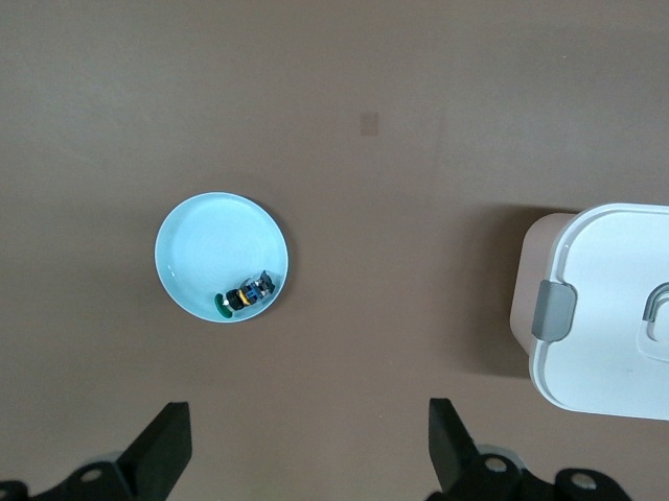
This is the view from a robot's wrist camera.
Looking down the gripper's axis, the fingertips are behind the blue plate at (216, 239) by 41.4 cm.
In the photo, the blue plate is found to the left of the gripper.
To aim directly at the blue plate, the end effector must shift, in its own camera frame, up.
